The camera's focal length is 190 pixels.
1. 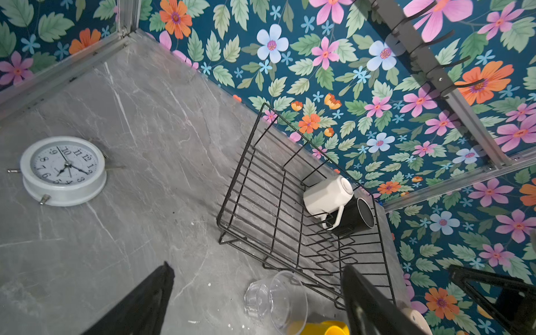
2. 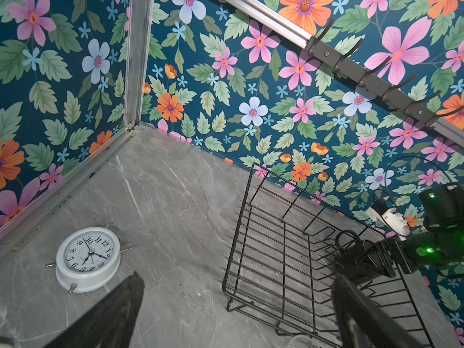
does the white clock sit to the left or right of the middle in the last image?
left
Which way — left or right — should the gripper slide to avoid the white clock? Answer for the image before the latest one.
right
